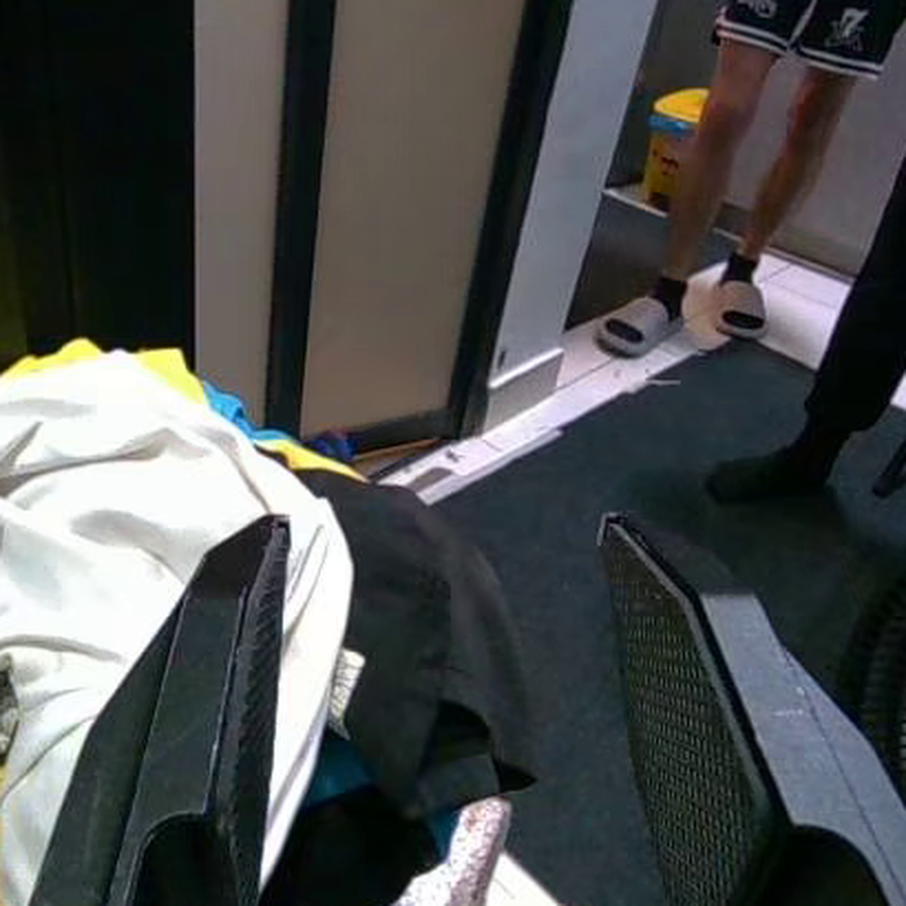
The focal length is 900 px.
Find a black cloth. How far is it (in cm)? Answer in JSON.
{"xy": [440, 710], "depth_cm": 30.4}
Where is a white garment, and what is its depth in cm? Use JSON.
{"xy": [23, 529], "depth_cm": 27.6}
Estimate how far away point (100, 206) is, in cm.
51.9
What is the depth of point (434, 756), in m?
0.30
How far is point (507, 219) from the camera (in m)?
1.18
